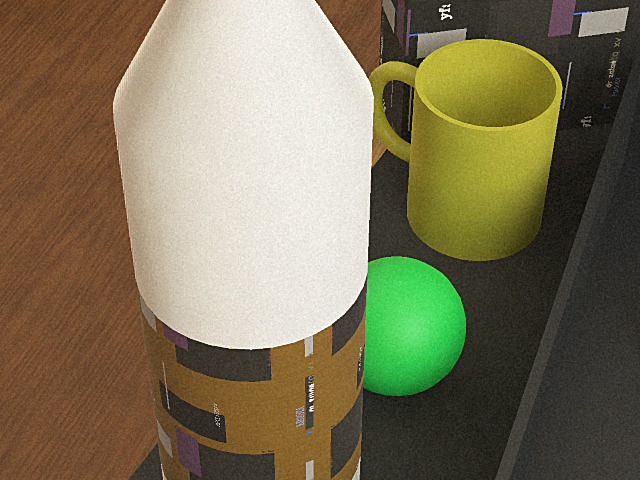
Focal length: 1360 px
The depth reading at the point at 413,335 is 621 mm.
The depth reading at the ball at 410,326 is 620 mm.
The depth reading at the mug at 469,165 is 684 mm.
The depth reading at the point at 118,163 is 2020 mm.
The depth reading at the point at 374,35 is 2244 mm.
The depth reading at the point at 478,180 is 690 mm.
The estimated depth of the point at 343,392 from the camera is 529 mm.
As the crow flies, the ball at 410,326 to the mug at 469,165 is 105 mm.
